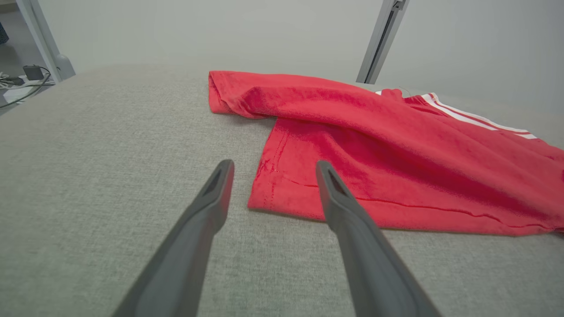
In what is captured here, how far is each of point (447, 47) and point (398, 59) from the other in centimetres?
13.9

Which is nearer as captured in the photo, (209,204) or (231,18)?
(209,204)

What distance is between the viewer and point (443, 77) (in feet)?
2.220

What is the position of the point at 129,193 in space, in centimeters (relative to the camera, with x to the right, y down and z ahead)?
(-11.4, 3.2, 15.9)

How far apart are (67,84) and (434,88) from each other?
0.921 meters

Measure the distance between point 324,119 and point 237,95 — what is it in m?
0.102

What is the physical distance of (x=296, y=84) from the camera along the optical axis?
0.229m

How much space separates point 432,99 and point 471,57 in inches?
21.15

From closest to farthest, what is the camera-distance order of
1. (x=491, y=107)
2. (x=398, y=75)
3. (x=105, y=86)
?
(x=105, y=86)
(x=491, y=107)
(x=398, y=75)

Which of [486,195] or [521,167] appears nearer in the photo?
[486,195]

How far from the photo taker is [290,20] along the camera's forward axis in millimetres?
600

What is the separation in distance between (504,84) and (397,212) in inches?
34.12

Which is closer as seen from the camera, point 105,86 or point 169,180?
point 169,180

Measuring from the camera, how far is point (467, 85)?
0.684 m

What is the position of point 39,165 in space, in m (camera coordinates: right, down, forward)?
(-0.204, 0.012, 0.172)

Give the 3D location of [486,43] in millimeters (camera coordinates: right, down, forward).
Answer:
(610, -320, 604)

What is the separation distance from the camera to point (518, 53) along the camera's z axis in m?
0.610

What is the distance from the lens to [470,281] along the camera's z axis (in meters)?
0.137

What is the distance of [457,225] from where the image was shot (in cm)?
16.1

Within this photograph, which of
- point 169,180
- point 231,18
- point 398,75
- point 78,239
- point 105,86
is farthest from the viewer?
point 398,75

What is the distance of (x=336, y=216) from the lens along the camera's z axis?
78 mm

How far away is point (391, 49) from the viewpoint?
0.635m

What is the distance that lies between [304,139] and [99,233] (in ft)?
0.567
